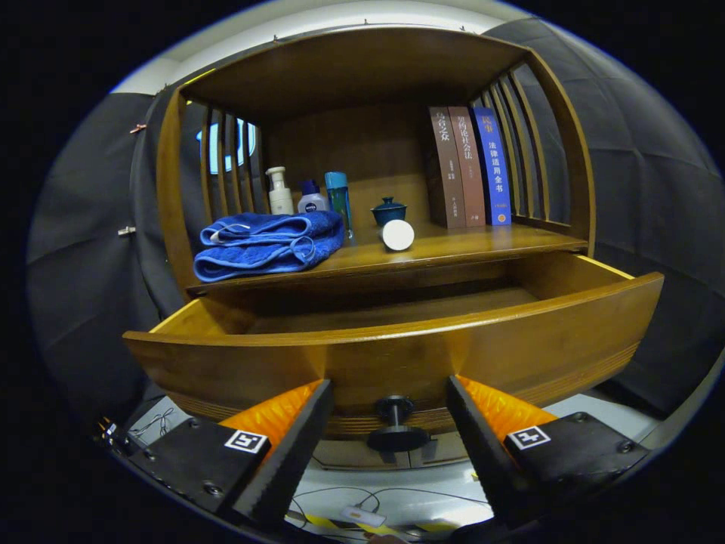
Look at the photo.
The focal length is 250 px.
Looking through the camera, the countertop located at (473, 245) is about 10 in away.
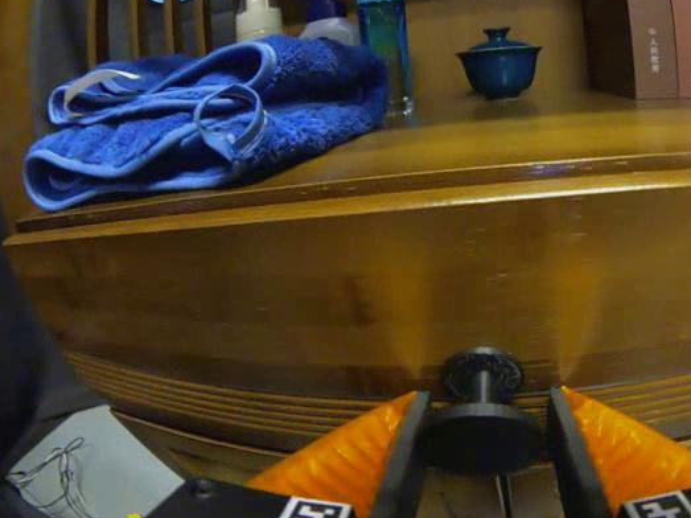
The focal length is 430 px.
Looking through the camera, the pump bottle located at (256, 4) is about 13 in away.
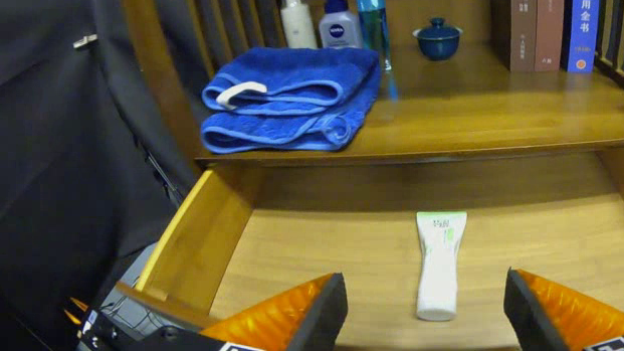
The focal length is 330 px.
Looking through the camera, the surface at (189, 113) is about 14 in away.
